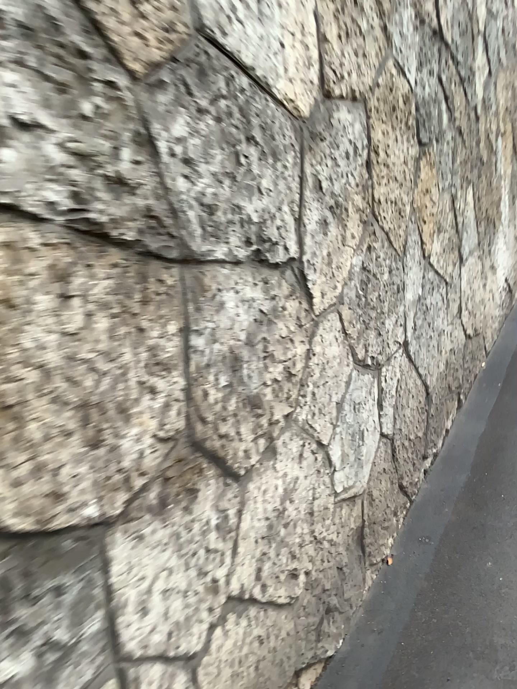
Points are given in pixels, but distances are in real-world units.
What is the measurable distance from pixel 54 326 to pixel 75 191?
0.62 feet

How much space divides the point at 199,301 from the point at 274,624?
803mm

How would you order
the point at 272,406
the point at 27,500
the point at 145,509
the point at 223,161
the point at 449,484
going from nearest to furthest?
the point at 27,500, the point at 145,509, the point at 223,161, the point at 272,406, the point at 449,484

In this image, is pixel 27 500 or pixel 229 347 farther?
pixel 229 347

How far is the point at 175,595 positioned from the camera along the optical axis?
1011 mm

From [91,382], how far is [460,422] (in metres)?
2.41

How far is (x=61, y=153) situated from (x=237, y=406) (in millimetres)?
592

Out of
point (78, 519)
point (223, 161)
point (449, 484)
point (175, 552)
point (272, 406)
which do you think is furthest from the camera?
point (449, 484)

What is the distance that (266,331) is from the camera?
126 cm

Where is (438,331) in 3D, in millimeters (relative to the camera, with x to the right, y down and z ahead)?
(794, -26, 2504)

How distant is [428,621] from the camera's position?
1709mm

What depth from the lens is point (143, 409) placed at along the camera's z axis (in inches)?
36.1

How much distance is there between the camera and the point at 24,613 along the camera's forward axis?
74 centimetres

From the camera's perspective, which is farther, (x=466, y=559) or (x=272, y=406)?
(x=466, y=559)

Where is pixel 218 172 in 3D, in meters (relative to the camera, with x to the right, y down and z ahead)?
(-0.07, -0.31, 1.08)

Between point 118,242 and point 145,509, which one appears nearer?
point 118,242

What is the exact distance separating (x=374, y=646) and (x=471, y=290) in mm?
1908

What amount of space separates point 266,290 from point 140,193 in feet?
1.41

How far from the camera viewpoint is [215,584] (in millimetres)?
1117

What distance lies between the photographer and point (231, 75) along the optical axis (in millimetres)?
1097

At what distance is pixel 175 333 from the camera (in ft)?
3.23

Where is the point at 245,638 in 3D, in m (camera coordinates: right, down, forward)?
(-0.03, 0.64, 1.22)

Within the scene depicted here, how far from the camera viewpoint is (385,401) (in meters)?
1.95
